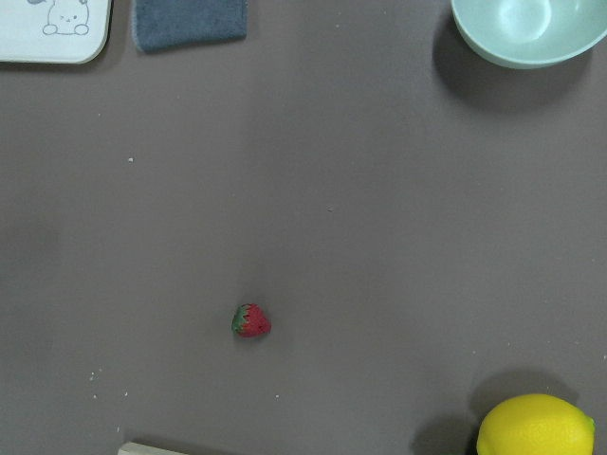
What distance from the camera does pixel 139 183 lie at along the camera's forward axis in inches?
18.44

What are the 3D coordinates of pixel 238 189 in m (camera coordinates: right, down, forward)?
(-0.067, -0.038, 0.446)

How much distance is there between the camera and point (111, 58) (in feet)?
1.574

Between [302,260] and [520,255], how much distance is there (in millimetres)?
199

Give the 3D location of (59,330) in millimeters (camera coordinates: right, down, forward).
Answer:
(-270, 115, 482)

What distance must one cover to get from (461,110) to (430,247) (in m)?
0.130

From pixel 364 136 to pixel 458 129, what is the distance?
0.086 meters

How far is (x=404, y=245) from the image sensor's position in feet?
1.350

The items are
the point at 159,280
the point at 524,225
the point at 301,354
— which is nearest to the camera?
the point at 524,225

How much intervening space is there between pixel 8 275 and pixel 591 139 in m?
0.614

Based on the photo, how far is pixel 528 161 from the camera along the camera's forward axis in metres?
0.392

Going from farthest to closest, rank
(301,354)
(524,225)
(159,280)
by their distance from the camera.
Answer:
(159,280)
(301,354)
(524,225)

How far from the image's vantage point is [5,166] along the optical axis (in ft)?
1.650

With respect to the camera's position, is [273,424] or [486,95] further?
[273,424]

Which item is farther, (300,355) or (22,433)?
(22,433)

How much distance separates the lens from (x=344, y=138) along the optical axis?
0.426m

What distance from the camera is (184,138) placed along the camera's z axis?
460 millimetres

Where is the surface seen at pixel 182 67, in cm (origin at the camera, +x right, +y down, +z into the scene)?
(-12.9, -16.7, 46.2)

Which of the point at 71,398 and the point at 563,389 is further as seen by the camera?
the point at 71,398

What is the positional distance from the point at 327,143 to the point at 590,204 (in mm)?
240

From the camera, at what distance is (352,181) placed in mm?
423

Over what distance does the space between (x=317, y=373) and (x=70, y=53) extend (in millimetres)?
432

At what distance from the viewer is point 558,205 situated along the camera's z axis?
15.21 inches
